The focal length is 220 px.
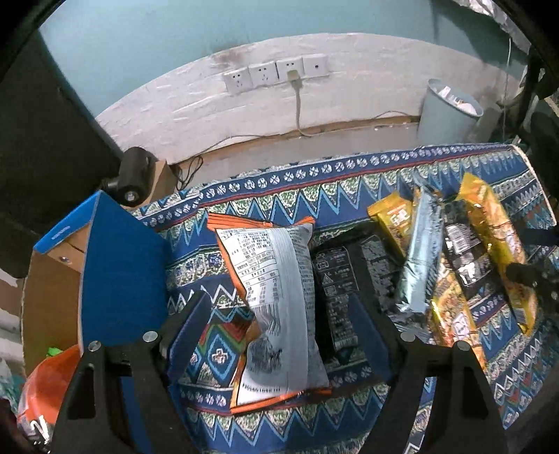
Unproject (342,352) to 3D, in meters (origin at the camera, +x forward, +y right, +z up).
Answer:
(0.160, 0.056, -0.101)

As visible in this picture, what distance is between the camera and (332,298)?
15.5 cm

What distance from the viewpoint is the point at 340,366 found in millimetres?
155

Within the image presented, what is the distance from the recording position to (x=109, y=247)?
0.450 feet

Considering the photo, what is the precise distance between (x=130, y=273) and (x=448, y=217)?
339 millimetres

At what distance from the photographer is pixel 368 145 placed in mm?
721

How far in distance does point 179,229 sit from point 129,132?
2.288 ft

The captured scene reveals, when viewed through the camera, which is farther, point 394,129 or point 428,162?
point 394,129

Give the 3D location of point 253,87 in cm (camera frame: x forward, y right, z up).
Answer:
(57.7, -7.9, 48.6)

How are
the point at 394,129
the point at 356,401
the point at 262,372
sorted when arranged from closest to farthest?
the point at 262,372 → the point at 356,401 → the point at 394,129

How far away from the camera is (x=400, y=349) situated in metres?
0.063

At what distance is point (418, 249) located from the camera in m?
0.135

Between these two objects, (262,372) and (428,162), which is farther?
(428,162)

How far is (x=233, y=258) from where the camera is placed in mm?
143

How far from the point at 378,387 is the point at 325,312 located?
96 mm

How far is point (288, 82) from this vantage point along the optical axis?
57.6 cm

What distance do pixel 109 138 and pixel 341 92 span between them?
0.894 meters
